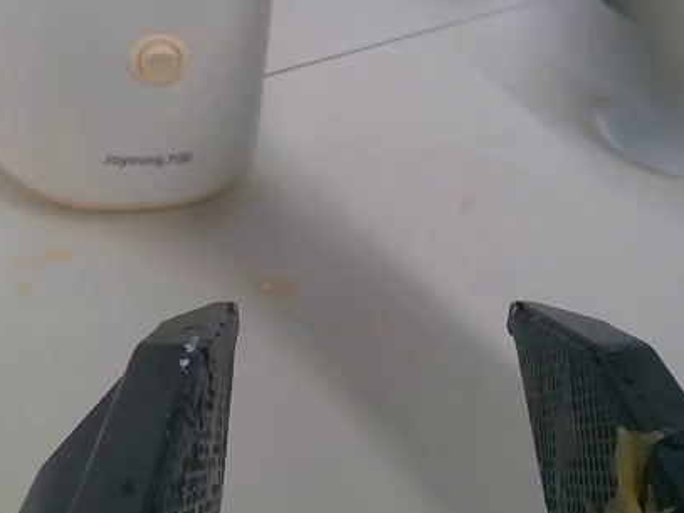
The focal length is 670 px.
From where the picture was taken, the surface at x=362, y=258 is about 12.3 in away.
The z-distance from the camera to the surface at x=345, y=382 is 10.0 in.
Out of the surface at x=194, y=174 and the surface at x=210, y=488, the one further from the camera is the surface at x=194, y=174.
From the camera's viewpoint, the farther of the surface at x=138, y=397 and the surface at x=224, y=216 is the surface at x=224, y=216.
The surface at x=172, y=121 has a depth from the camera of 10.9 in.
